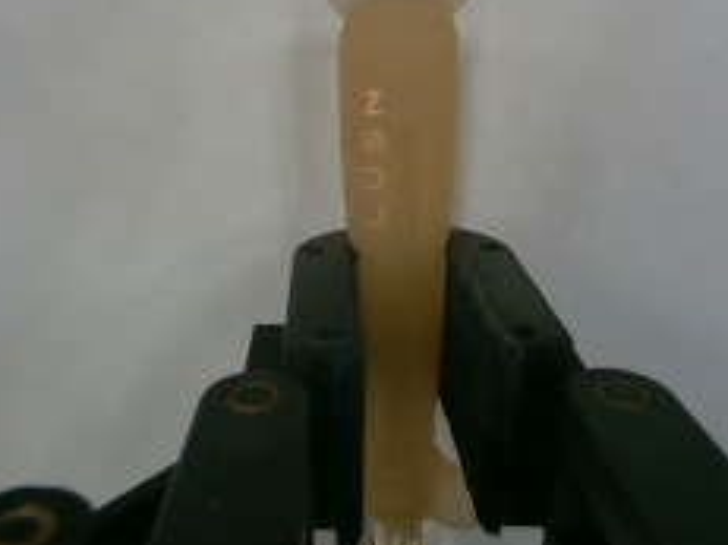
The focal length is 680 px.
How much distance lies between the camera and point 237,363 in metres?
0.11

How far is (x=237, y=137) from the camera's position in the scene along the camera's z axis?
11.4 centimetres

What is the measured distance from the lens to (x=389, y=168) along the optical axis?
0.09m

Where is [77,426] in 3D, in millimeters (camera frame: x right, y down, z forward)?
(-47, 25, 110)

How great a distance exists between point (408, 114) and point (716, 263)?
0.06m

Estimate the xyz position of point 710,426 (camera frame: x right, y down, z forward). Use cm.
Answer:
(5.6, 2.5, 11.4)

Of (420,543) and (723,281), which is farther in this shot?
(723,281)

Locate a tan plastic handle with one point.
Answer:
(398, 130)

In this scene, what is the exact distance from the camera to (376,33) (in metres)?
0.10

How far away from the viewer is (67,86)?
113mm

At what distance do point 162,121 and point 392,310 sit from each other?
2.15 inches

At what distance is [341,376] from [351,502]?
0.046 ft

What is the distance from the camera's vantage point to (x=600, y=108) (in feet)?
0.38

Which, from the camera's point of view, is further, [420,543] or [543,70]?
[543,70]

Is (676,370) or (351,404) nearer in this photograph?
(351,404)

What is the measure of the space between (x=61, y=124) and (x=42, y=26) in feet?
0.06

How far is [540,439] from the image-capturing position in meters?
0.07

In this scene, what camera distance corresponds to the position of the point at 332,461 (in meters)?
0.07
